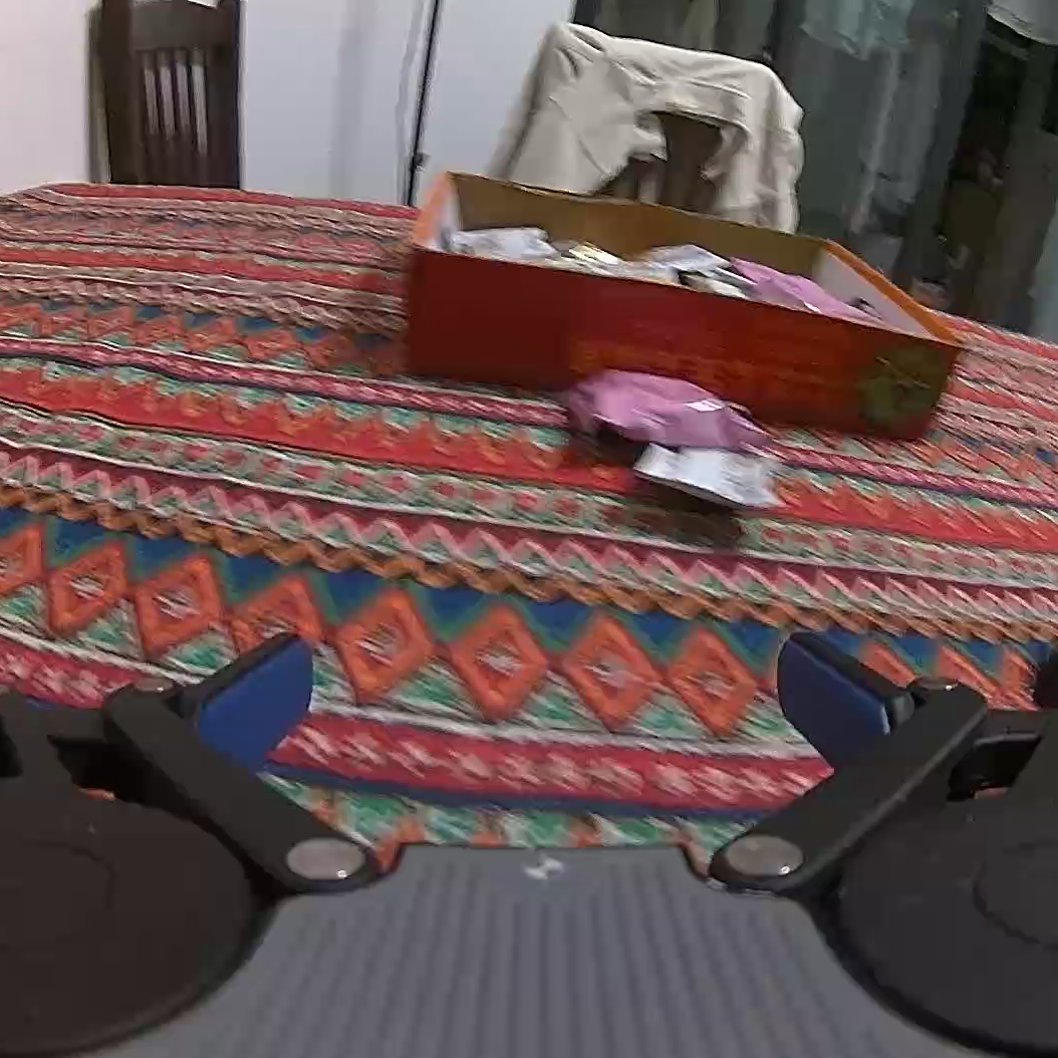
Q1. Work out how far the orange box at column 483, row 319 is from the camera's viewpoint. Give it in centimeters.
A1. 37.1

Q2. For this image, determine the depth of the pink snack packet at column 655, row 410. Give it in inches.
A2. 13.2

